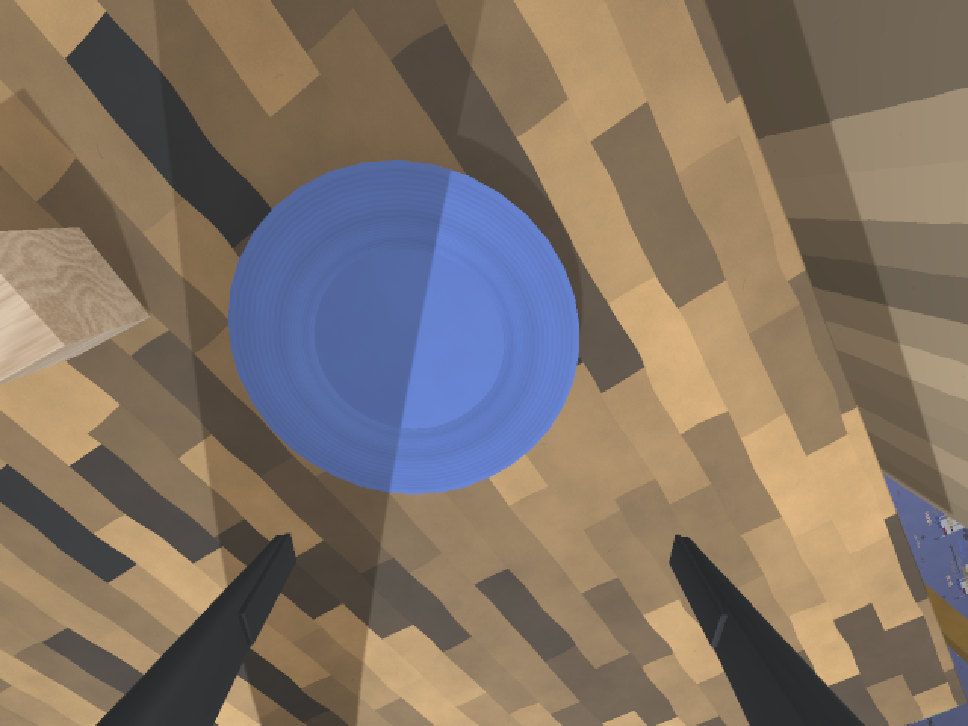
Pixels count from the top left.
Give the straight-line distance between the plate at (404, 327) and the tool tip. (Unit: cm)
15 centimeters
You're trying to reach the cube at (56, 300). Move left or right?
left
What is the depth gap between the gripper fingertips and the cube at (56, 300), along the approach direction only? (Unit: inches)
4 inches
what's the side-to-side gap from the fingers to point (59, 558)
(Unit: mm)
left by 316 millimeters
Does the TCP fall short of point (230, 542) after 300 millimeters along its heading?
no
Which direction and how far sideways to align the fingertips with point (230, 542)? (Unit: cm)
left by 19 centimeters
